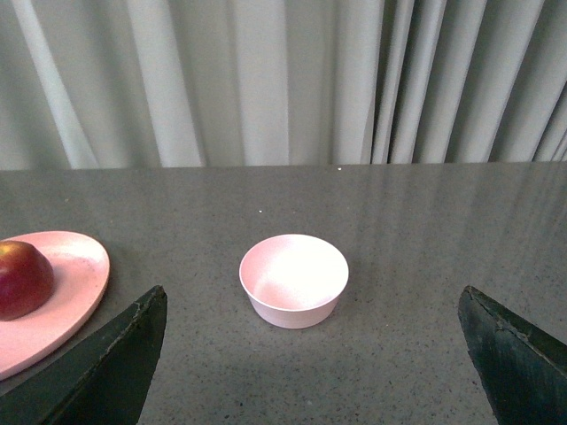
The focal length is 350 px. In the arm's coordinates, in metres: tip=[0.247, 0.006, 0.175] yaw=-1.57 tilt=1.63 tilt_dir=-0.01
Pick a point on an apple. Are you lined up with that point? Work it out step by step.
Apple: at (22, 279)
Going straight down, the gripper lands: below the image
Offset right in the image ≈ -0.293 m
Offset up in the image ≈ 0.227 m
Image right, in the arm's axes = (cos(yaw), sin(yaw)) = (cos(-1.57), sin(-1.57)) = (0.001, -1.000)
Image up, in the arm's axes = (-sin(yaw), cos(yaw)) = (1.000, 0.001)
Move = offset right * image right + offset up * image up = -0.293 * (0.001, -1.000) + 0.227 * (1.000, 0.001) = (0.227, 0.293) m
Target = tip + move = (0.247, 0.006) + (0.227, 0.293) = (0.474, 0.299) m
Length of the move = sqrt(0.227^2 + 0.293^2) = 0.371 m
Lined up (within 0.02 m)? 0.371 >= 0.02, so no
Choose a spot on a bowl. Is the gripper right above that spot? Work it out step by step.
Bowl: at (294, 279)
Going straight down, the gripper lands: below the image
Offset right in the image ≈ 0.000 m
Offset up in the image ≈ 0.281 m
Image right, in the arm's axes = (cos(yaw), sin(yaw)) = (cos(-1.57), sin(-1.57)) = (0.001, -1.000)
Image up, in the arm's axes = (-sin(yaw), cos(yaw)) = (1.000, 0.001)
Move = offset right * image right + offset up * image up = 0.000 * (0.001, -1.000) + 0.281 * (1.000, 0.001) = (0.281, 0.000) m
Target = tip + move = (0.247, 0.006) + (0.281, 0.000) = (0.528, 0.006) m
Length of the move = sqrt(0.281^2 + 0.000^2) = 0.281 m
Lined up (within 0.02 m)? 0.281 >= 0.02, so no
